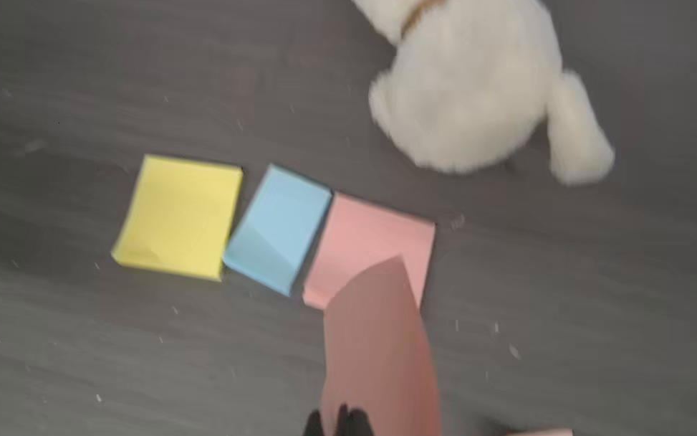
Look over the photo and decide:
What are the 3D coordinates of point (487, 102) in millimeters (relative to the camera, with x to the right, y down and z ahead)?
(84, -67, 287)

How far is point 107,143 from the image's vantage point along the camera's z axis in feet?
1.253

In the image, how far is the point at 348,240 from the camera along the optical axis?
0.348 metres

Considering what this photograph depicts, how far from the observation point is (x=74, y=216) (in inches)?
14.44

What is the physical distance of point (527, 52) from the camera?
10.97 inches

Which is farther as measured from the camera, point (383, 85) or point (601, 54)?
point (601, 54)

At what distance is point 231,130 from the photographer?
383 millimetres

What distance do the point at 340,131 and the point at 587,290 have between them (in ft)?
0.687

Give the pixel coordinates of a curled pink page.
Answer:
(380,356)

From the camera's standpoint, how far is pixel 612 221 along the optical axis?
0.358 meters

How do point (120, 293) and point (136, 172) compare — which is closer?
point (120, 293)

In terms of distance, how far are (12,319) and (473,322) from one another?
0.323 metres

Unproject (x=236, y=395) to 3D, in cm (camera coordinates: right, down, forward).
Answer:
(-7.4, 10.7, 33.3)

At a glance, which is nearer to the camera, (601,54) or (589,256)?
(589,256)

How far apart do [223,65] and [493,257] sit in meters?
0.262

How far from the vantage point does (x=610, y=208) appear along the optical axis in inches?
14.21

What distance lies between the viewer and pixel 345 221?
0.354m

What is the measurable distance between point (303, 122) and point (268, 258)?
0.108 m
